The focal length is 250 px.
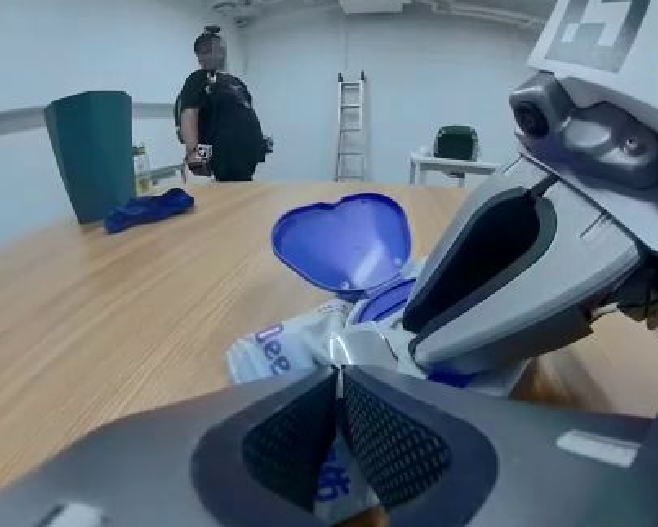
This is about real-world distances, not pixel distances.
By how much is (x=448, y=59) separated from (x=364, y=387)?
4.261 metres

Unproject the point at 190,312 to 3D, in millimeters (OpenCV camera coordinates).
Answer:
(-111, 40, 183)

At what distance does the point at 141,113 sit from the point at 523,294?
10.665 feet

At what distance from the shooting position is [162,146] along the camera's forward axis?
2384 mm

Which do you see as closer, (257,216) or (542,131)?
(542,131)

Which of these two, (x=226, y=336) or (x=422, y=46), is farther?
(x=422, y=46)

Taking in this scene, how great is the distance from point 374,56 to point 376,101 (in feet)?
2.324

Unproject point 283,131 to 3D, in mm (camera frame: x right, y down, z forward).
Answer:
(-763, -2162, 3671)

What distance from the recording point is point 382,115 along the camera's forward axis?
3230 mm

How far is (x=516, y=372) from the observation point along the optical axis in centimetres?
10.6

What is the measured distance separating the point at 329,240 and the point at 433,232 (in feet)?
0.679

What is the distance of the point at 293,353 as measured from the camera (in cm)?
13.1

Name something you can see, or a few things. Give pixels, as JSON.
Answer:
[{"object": "person", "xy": [219, 129]}]

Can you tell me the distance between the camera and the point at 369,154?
3.526 metres

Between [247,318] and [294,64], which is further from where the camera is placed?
[294,64]

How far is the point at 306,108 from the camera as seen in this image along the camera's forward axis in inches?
135.21

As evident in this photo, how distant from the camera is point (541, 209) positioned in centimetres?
8.0

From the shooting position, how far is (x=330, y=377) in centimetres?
10.5
